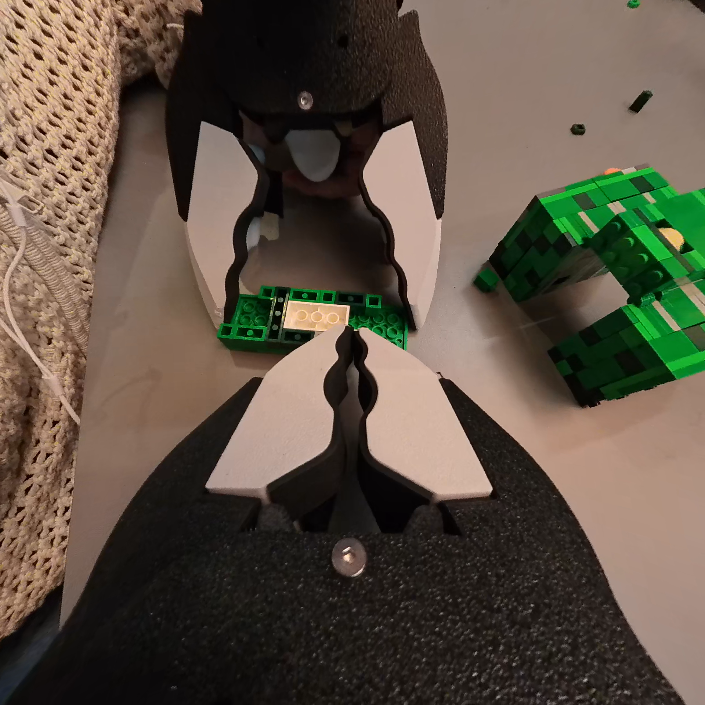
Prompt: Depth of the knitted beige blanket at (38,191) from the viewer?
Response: roughly 14.8 cm

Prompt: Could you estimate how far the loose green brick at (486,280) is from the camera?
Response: roughly 17.1 cm

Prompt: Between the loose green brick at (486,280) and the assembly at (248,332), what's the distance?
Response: roughly 13.6 cm

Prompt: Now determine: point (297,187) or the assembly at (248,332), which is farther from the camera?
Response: point (297,187)

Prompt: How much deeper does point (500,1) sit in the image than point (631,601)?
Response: roughly 17.9 cm

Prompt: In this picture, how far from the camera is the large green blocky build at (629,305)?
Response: roughly 11.9 cm

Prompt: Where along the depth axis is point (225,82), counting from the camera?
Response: roughly 11.2 cm

